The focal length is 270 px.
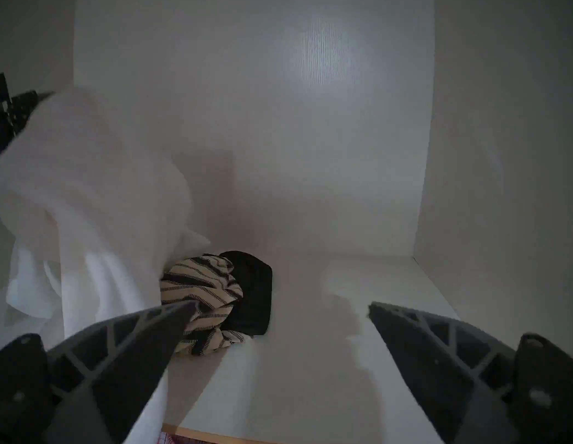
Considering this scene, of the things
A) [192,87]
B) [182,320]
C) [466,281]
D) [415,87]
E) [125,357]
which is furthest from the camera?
[192,87]

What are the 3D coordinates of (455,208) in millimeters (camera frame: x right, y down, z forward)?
(324, -28, 489)

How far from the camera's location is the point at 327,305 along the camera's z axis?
1.571 feet

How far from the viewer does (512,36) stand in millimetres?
291

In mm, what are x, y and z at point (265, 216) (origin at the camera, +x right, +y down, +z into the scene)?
(-57, -16, 716)

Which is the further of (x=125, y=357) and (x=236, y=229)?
(x=236, y=229)

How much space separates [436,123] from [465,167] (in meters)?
0.167

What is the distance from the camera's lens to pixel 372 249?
2.318 feet

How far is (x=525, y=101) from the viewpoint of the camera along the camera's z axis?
11.33 inches

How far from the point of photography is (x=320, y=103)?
2.040 ft

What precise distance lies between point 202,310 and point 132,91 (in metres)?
0.632

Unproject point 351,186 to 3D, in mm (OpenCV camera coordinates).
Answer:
(163, -90, 666)

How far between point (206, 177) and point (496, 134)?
0.631 metres

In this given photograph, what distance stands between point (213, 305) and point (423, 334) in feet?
1.126

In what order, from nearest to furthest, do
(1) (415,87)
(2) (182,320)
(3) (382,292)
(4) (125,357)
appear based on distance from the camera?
(4) (125,357)
(2) (182,320)
(3) (382,292)
(1) (415,87)

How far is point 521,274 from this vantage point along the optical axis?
0.980 ft

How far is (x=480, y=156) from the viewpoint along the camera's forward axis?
404 mm

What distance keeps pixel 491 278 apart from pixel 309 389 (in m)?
0.308

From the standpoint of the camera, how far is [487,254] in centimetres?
38.0

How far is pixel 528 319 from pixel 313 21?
27.18 inches

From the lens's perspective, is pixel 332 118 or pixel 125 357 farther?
pixel 332 118

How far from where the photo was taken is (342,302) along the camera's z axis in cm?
48.6

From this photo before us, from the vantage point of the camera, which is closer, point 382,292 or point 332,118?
point 382,292
